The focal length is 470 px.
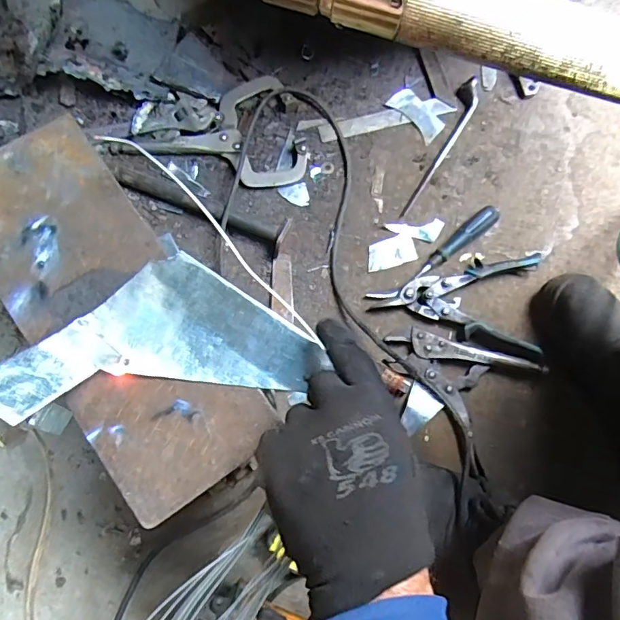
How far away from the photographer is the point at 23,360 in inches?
12.97

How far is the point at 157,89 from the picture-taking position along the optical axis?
0.644 metres

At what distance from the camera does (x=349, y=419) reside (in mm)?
272

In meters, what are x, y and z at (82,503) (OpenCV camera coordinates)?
(-0.276, 0.235, 0.572)

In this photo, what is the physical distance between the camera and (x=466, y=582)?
498 mm

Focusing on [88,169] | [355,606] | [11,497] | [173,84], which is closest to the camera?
[355,606]

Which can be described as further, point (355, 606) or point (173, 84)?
point (173, 84)

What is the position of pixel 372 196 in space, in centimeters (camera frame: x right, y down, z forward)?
(9.0, -16.3, 67.5)

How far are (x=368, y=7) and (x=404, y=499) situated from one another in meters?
0.240

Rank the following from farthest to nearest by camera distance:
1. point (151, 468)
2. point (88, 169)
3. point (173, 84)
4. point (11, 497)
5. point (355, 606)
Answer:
point (173, 84), point (11, 497), point (88, 169), point (151, 468), point (355, 606)

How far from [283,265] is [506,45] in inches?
18.56

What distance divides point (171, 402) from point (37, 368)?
9.5cm

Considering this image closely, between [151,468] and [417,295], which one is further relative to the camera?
[417,295]

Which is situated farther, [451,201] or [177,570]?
[451,201]

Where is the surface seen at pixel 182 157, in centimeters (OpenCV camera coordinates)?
(-17.9, -21.4, 66.0)

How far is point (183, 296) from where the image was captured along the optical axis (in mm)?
370

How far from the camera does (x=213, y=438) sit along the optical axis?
352 mm

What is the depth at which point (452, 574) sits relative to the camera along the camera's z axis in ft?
1.652

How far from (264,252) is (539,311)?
1.282 feet

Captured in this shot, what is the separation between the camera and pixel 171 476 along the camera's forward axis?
0.345 meters

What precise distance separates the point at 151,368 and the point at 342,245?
367mm

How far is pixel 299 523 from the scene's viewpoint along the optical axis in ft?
0.857
